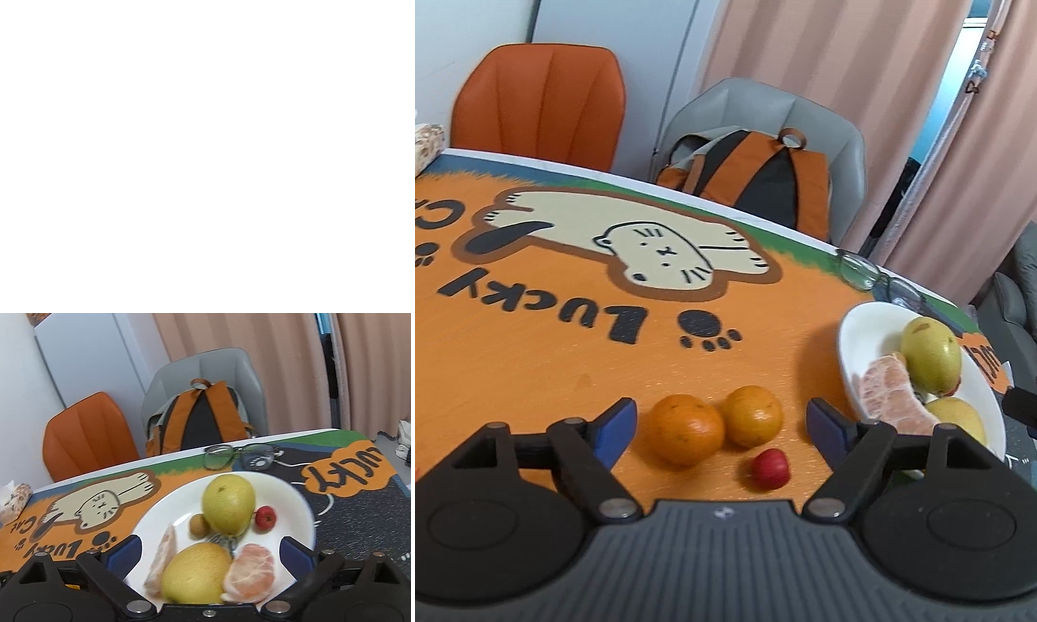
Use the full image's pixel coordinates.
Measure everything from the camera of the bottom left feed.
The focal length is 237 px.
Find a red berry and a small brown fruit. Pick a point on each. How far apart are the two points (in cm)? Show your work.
Red berry: pixel (265, 518), depth ~ 25.0 cm
Small brown fruit: pixel (198, 525), depth ~ 27.3 cm
Gap in the image plane ~ 7.5 cm
Depth gap = 27.3 - 25.0 = 2.3 cm
Straight-line distance = sqrt(gap in the image plane**2 + depth gap**2) = sqrt(7.5**2 + 2.3**2) = 7.8 cm
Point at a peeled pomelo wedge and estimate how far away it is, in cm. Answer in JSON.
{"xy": [249, 569], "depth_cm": 18.6}
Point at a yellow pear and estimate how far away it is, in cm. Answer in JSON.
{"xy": [198, 573], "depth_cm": 17.2}
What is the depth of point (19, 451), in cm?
81.3
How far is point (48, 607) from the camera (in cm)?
4.7
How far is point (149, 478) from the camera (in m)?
0.461
